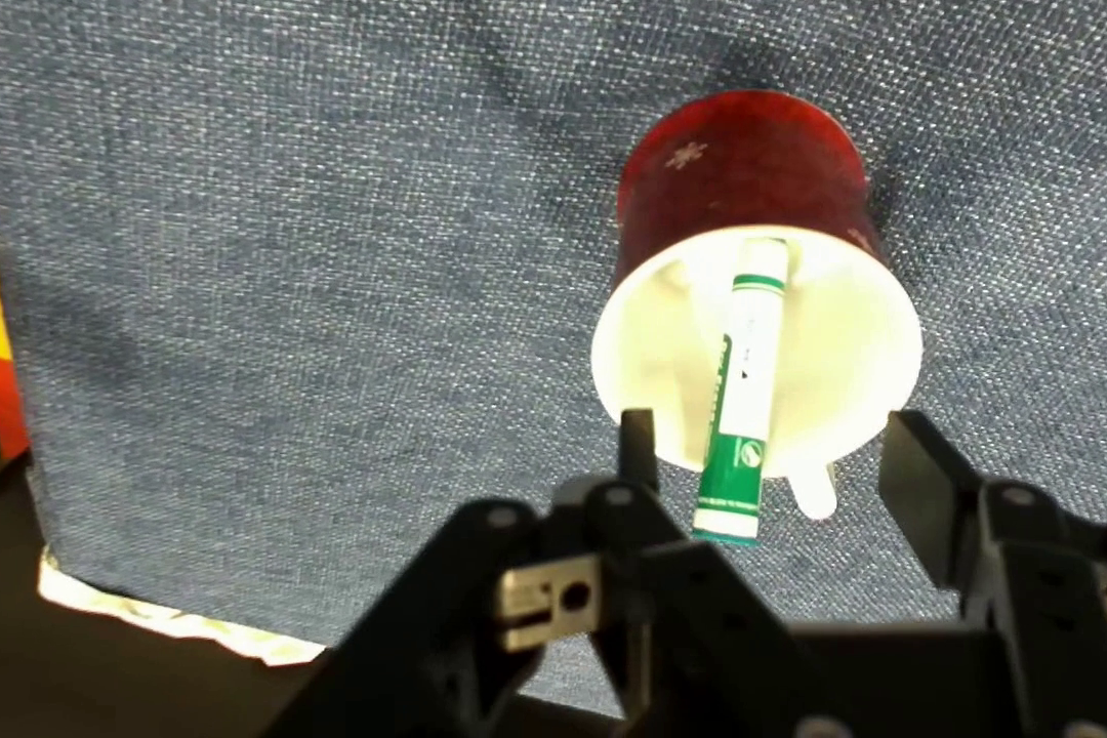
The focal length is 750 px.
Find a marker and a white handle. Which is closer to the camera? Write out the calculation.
Marker: pixel (727, 516), depth: about 21.3 cm
White handle: pixel (809, 480), depth: about 24.0 cm
Comparison: 21.3 < 24.0
Closer to the camera: marker
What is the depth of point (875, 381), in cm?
21.9
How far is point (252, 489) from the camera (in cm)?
40.3
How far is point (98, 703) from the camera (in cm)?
66.0
